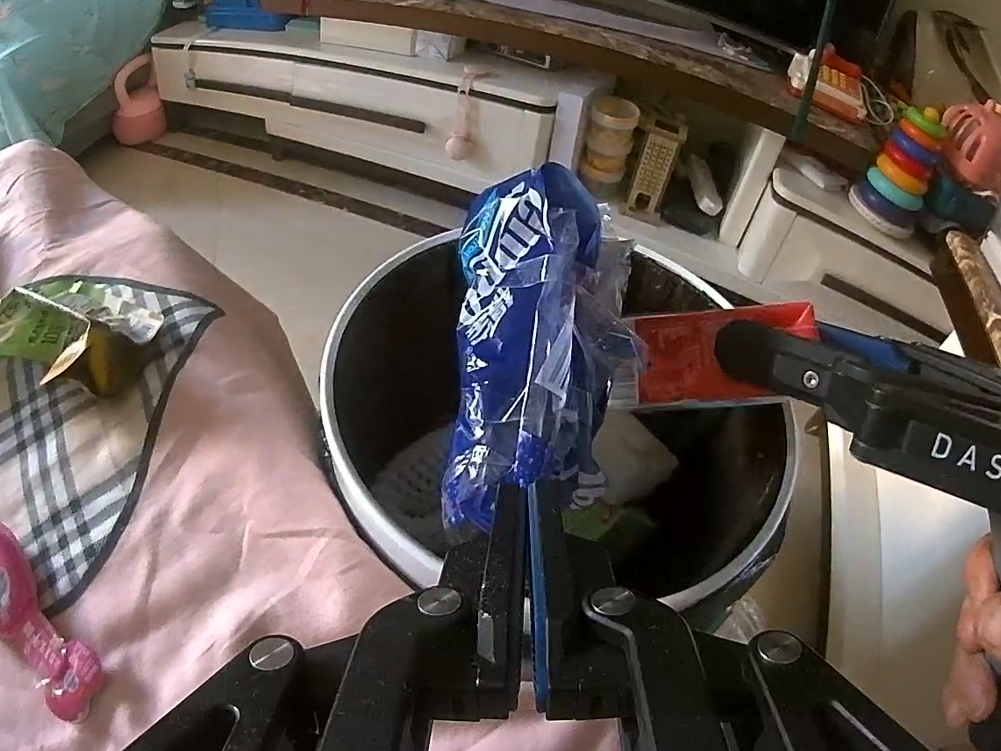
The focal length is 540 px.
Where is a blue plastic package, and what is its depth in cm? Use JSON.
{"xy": [542, 339], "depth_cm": 13.5}
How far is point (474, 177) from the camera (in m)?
1.03
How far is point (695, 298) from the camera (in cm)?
26.9
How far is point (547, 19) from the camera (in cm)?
82.2
